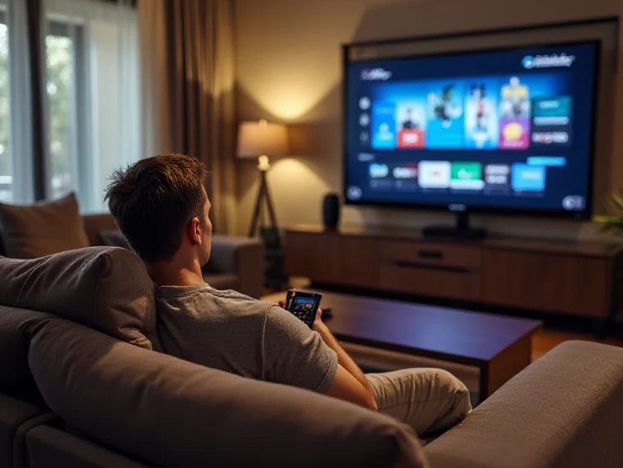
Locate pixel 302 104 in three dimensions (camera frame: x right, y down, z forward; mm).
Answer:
(-72, -1046, 5554)

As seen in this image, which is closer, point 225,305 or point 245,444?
point 245,444

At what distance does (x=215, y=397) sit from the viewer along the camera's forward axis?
0.95 m

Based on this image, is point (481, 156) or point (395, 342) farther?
point (481, 156)

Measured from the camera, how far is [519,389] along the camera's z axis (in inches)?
56.2

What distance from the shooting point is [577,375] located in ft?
5.01

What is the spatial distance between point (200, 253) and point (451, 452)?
2.12 feet

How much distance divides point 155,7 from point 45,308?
169 inches

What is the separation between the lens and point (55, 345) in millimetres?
1160

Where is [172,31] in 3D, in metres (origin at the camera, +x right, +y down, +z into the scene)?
(-1.07, -1.55, 5.23)

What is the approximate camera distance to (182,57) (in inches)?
208

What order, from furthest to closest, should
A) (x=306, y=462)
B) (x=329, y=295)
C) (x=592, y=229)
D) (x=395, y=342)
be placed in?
(x=592, y=229) → (x=329, y=295) → (x=395, y=342) → (x=306, y=462)

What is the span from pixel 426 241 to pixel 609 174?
1204 millimetres

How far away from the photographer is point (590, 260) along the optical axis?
12.9 ft

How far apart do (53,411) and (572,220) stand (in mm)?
3732

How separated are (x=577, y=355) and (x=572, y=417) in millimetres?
397

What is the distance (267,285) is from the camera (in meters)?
5.42

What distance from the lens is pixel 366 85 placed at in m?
4.97

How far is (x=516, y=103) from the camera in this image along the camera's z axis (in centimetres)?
435

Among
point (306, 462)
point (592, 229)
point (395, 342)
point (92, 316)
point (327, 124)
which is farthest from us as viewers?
point (327, 124)

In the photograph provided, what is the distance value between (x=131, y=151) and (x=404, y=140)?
6.71 feet

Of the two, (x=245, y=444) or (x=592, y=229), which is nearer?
(x=245, y=444)

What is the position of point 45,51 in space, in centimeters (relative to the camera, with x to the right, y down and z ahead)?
(-173, -118, 444)
